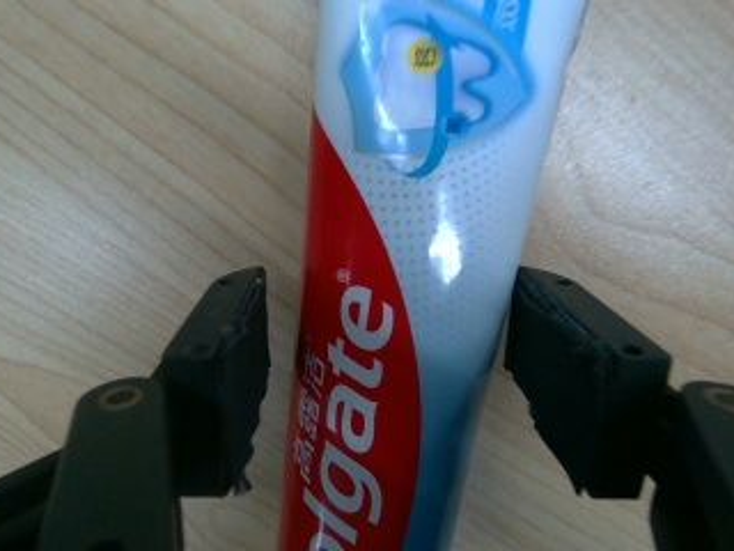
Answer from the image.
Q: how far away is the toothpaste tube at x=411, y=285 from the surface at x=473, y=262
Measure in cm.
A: 1.0
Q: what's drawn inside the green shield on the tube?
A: the shield is blue, not green, and it has a tooth in it
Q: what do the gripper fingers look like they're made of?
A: black plastic or rubber
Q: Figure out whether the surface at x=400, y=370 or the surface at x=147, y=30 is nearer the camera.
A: surface at x=400, y=370
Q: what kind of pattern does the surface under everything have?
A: it has a light wood grain pattern with curving lines.
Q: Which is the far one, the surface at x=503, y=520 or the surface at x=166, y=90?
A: surface at x=503, y=520
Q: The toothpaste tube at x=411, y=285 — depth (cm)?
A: 7.2
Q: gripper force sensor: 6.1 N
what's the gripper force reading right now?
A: 6.1 N
